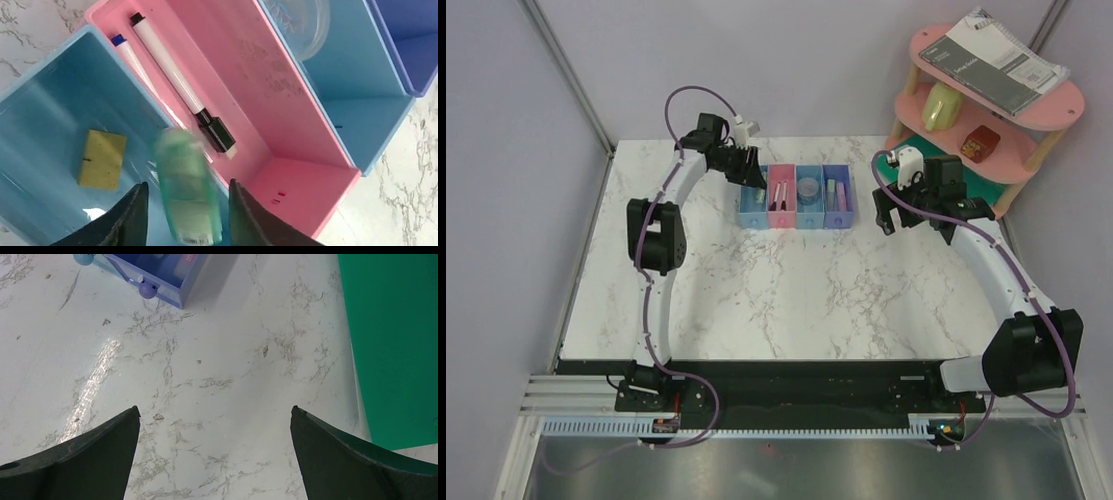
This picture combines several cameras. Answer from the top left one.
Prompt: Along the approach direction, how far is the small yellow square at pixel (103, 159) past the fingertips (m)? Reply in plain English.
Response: In the gripper's forward direction, the gap from the tips to the small yellow square at pixel (103, 159) measures 0.035 meters.

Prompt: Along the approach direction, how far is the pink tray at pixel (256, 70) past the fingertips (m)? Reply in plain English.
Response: In the gripper's forward direction, the gap from the tips to the pink tray at pixel (256, 70) measures 0.084 meters.

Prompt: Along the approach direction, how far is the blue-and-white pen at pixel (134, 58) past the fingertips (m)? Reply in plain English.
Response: In the gripper's forward direction, the gap from the tips to the blue-and-white pen at pixel (134, 58) measures 0.086 meters.

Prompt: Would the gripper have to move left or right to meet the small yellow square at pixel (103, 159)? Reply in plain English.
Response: Aligning the TCP with the small yellow square at pixel (103, 159) requires a shift to the left.

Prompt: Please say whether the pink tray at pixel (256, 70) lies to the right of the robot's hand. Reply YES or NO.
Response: YES

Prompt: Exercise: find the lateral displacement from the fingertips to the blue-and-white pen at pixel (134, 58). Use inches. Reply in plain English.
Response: Lining my fingers up with the blue-and-white pen at pixel (134, 58) takes a sideways move of 1.3 inches left.

